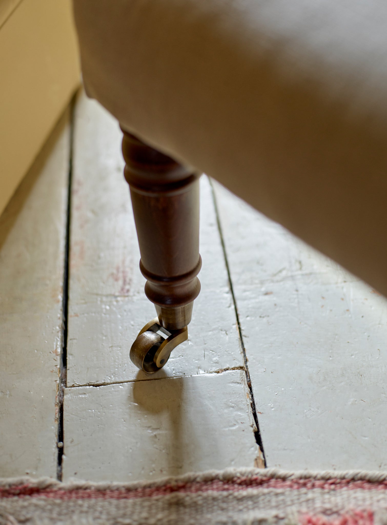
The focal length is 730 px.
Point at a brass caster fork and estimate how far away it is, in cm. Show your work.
Position in the image: (155, 346)
Endpoints: (134, 364), (186, 326)
Size in pixels = √((186 - 134)² + (364 - 326)²) = 64 px
Real size ≈ 4.9 cm
Distance = focal length × real size / size in pixels = 730 × 4.9 / 64 = 55.9 cm
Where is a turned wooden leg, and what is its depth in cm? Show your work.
Position in the image: (164, 247)
Endpoints: (160, 152), (166, 361)
Size in pixels = √((166 - 160)² + (361 - 152)²) = 209 px
Real size ≈ 14.0 cm
Distance = focal length × real size / size in pixels = 730 × 14.0 / 209 = 48.9 cm
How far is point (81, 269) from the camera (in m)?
0.676
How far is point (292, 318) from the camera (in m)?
0.622
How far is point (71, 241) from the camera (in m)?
0.705
